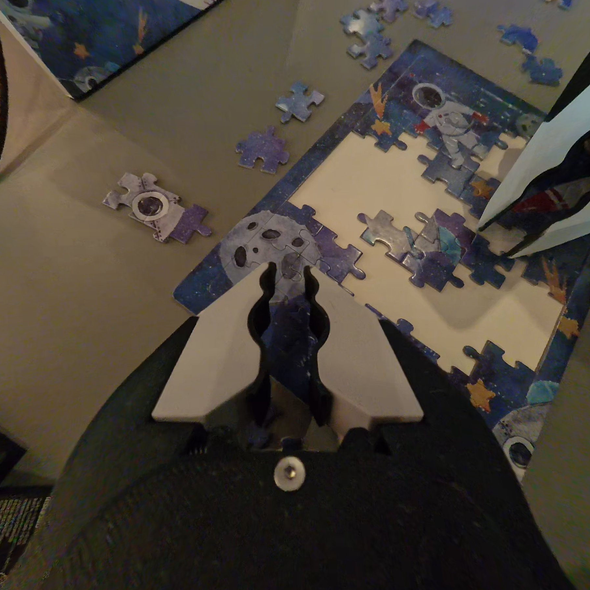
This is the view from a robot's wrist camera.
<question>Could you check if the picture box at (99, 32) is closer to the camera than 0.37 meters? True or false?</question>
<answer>True</answer>
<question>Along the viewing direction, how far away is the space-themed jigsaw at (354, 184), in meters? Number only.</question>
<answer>0.189</answer>
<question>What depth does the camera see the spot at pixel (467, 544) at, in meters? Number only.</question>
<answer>0.042</answer>
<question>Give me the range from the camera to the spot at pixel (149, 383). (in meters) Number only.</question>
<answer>0.072</answer>
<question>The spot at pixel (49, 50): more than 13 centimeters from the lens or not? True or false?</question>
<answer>True</answer>
